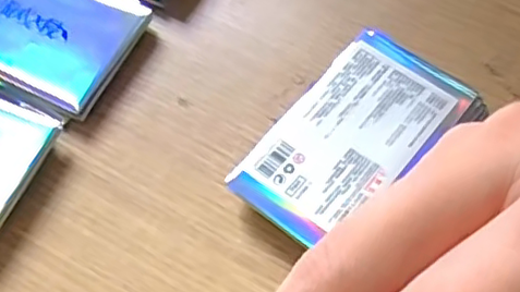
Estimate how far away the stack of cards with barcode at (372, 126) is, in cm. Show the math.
Opposite edges: (432, 65), (279, 229)
Actual span ≈ 9.5 cm
Span in the image = √((432 - 279)² + (229 - 65)²) = 224 px
Focal length ≈ 670 px
Distance from the camera = focal length · actual span / span in the image = 670 · 9.5 / 224 = 28.4 cm
